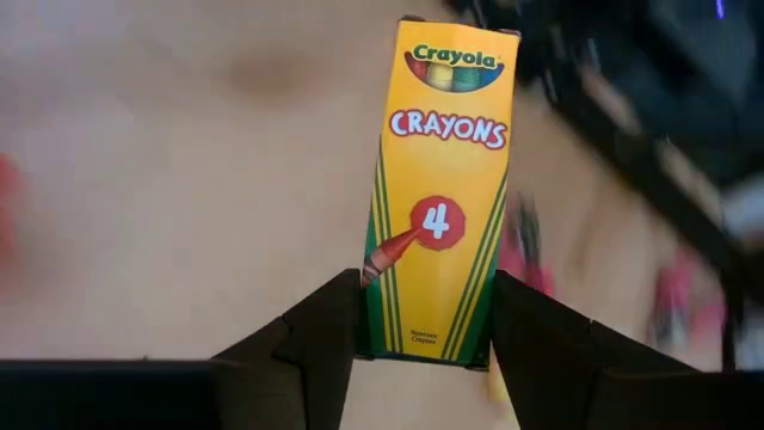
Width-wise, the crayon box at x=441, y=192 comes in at 1.4 inches.
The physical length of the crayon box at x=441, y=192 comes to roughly 3.8 inches.
